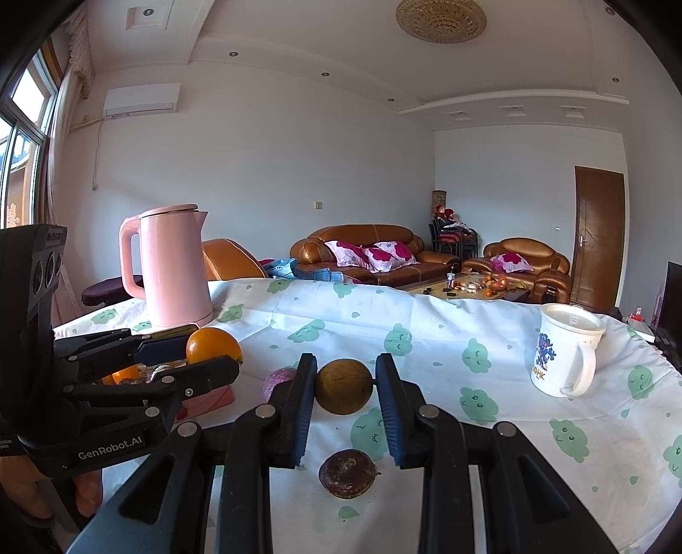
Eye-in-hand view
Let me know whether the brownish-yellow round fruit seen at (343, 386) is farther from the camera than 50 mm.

yes

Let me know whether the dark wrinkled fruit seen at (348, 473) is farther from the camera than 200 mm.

no

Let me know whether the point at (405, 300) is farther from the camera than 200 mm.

yes

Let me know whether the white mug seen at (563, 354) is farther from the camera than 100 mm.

yes

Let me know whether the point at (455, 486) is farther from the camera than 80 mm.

no

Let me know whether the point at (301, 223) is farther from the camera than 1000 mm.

yes

